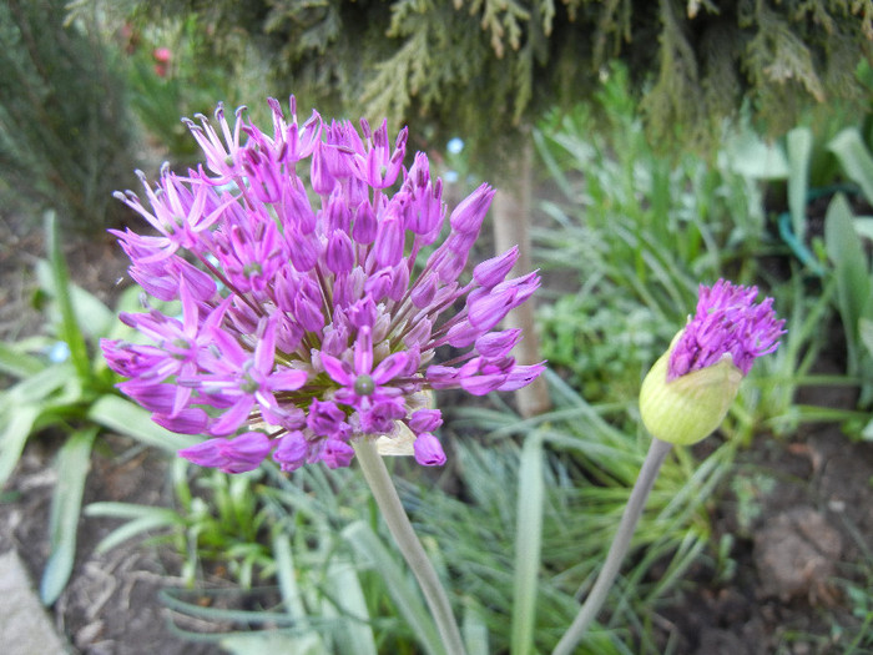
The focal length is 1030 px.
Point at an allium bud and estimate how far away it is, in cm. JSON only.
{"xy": [707, 363], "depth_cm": 21.4}
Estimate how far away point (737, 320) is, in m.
0.21
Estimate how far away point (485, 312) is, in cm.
20.6
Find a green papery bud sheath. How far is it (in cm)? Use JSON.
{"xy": [687, 401], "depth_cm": 21.3}
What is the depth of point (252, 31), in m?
0.28
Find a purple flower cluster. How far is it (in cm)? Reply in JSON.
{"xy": [312, 296], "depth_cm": 20.3}
